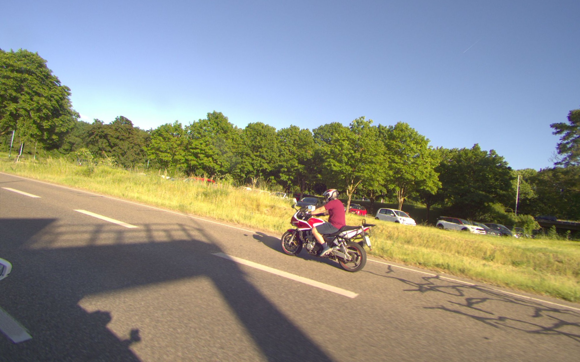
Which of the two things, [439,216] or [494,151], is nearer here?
[494,151]

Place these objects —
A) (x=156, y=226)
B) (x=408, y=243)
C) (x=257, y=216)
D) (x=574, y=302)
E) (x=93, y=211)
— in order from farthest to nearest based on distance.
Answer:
(x=257, y=216) → (x=408, y=243) → (x=93, y=211) → (x=156, y=226) → (x=574, y=302)

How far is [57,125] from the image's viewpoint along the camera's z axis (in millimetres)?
36963

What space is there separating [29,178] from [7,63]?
1961cm

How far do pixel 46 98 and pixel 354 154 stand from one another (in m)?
36.5

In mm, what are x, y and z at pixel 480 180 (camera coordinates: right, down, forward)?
(26599, -1191, 41836)

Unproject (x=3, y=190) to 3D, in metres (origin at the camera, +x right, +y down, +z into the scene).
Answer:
(-11.56, 0.07, 11.96)

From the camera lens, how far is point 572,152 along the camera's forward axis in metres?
30.5

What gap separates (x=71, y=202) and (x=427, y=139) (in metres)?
38.0

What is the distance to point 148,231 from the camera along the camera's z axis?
7.74 m

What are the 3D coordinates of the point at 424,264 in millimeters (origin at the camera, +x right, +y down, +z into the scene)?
(3548, 1928, 7952)

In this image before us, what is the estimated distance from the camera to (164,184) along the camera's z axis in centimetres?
2087

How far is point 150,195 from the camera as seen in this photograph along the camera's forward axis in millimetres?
16656

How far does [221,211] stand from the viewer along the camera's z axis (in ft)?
41.6

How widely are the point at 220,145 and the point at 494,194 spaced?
1652 inches

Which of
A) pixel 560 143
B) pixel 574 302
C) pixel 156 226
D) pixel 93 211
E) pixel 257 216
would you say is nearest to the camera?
pixel 574 302

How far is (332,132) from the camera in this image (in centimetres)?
5745

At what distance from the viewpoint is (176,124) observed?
5238 centimetres

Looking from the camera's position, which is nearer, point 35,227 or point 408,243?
point 35,227

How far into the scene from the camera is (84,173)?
76.5ft

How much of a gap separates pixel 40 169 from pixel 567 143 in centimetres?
5033

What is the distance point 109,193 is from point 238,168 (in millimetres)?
28682

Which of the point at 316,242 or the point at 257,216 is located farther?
the point at 257,216
